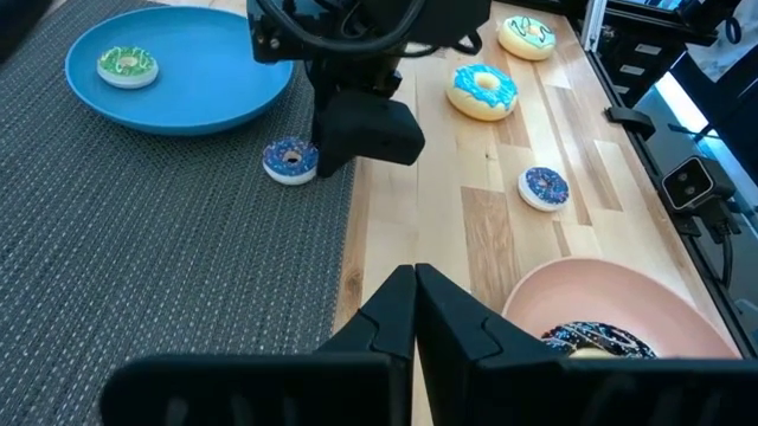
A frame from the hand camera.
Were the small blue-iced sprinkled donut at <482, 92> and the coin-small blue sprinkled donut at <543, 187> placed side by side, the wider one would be the small blue-iced sprinkled donut.
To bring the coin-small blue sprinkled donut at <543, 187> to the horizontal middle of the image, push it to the left.
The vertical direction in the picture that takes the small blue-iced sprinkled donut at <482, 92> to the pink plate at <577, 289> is down.
